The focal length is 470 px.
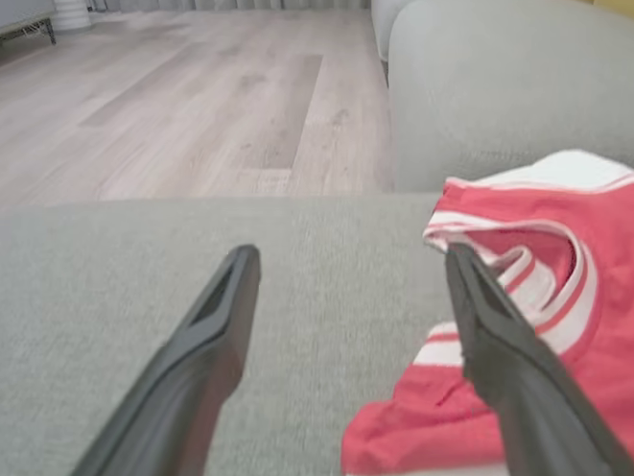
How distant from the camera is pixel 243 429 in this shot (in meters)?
0.18

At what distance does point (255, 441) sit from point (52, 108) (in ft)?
5.82

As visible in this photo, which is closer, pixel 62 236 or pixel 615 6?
pixel 62 236

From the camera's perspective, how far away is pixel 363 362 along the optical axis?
20.3 centimetres

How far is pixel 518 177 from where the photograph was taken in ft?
1.13

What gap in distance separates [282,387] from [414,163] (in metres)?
0.46

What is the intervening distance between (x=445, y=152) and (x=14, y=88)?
192.8 cm

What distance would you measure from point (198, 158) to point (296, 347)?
1.11 metres

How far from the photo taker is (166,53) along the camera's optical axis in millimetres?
2241

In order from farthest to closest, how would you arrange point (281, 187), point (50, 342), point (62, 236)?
point (281, 187)
point (62, 236)
point (50, 342)

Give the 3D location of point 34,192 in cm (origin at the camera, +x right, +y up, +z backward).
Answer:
(-66.7, 10.8, -114.6)

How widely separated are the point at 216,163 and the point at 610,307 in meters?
1.12

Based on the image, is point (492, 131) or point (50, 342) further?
point (492, 131)

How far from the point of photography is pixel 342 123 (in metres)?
1.42

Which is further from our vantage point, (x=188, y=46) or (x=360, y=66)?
(x=188, y=46)

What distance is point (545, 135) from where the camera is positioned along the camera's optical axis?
1.591 feet

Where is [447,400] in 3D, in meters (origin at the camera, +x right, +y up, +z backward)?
(0.046, -0.058, -0.164)

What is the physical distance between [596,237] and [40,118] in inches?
68.46

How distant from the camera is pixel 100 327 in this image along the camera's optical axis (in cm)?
23.7

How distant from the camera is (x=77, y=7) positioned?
105.37 inches

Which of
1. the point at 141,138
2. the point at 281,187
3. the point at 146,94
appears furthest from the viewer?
the point at 146,94

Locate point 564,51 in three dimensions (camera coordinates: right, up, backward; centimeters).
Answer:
(37.3, 28.1, -66.7)

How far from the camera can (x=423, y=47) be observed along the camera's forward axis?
85.2 cm
